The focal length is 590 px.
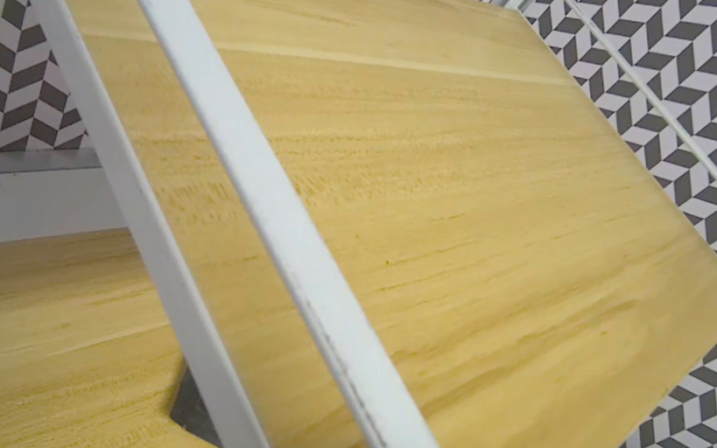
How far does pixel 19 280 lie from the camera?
0.832ft

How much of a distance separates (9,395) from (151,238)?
16.6 centimetres

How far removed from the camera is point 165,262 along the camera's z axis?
11.1cm

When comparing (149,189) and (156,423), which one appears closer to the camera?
(149,189)

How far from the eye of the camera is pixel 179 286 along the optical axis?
0.109 meters

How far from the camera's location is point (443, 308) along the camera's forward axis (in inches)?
6.24

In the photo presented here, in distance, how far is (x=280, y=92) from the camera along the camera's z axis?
16.7 cm

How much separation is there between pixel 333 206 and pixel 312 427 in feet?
0.196

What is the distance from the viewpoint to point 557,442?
157 millimetres

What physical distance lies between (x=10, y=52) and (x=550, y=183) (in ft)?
1.279

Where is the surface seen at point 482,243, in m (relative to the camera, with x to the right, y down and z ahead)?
(0.037, 0.006, 0.189)

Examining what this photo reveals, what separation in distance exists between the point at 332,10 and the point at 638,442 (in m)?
0.731

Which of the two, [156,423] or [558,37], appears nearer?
[156,423]

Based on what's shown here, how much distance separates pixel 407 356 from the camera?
13.9 cm

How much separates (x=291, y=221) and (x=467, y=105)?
157 mm

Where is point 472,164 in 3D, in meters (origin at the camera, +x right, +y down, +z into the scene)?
(0.038, -0.020, 0.214)

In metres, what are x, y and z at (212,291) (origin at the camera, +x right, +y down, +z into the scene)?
(-0.028, 0.012, 0.110)

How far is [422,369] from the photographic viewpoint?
0.457 ft

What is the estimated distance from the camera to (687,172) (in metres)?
0.709

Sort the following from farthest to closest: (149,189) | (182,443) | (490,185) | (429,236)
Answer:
(182,443), (490,185), (429,236), (149,189)

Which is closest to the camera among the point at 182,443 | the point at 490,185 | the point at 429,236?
the point at 429,236

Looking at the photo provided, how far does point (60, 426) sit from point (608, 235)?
0.770 feet

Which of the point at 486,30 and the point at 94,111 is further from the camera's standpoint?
the point at 486,30
